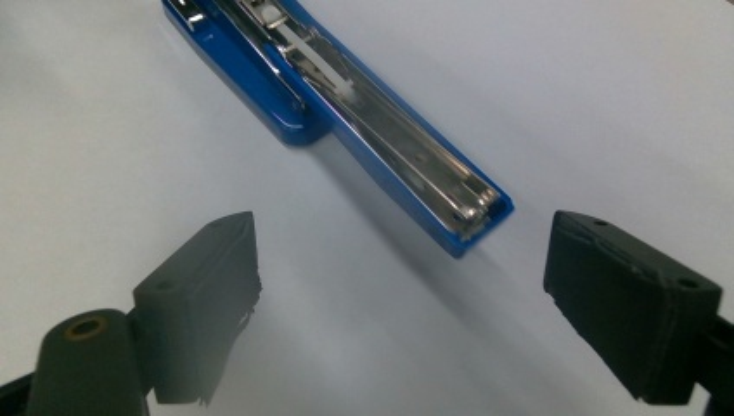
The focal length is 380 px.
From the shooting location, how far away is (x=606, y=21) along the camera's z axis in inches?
7.61

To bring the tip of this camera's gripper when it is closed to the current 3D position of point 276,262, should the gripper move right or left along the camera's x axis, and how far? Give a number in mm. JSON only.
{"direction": "left", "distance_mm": 43}

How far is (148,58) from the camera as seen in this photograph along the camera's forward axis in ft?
0.63

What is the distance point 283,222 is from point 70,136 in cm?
11.2

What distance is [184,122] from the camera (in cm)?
17.4

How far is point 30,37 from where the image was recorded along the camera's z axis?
0.657 ft

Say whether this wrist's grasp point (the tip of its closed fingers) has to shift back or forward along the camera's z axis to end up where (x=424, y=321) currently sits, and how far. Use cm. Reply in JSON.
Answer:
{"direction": "forward", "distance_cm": 2.1}

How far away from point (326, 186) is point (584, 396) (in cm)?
11.8

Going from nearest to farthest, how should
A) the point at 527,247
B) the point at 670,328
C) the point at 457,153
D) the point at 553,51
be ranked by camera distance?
the point at 670,328
the point at 457,153
the point at 527,247
the point at 553,51

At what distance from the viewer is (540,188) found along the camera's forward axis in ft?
0.51

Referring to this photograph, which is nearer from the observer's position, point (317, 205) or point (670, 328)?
point (670, 328)

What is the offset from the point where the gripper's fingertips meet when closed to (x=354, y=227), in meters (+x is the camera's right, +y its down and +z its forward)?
(-0.014, 0.001, 0.037)

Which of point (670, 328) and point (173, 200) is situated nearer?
point (670, 328)

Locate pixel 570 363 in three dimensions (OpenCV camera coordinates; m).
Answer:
(0.069, 0.053, 0.126)

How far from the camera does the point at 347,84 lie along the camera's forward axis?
13.9cm

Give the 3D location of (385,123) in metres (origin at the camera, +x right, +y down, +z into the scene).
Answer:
(0.006, -0.029, 0.129)

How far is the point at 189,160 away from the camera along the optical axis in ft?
0.54

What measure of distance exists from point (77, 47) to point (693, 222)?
0.30m

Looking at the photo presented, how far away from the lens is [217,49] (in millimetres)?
180

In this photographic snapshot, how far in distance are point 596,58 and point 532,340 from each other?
142 mm

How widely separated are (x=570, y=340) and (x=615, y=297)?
2.60 inches

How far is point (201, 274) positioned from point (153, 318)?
0.034 ft

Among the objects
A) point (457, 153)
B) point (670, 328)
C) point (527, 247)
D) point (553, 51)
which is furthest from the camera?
point (553, 51)

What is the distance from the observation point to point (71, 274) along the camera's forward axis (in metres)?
0.14

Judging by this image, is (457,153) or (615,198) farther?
(615,198)

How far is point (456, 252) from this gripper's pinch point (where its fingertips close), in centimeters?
2.0

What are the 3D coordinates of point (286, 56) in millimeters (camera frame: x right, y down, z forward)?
(-32, -60, 149)
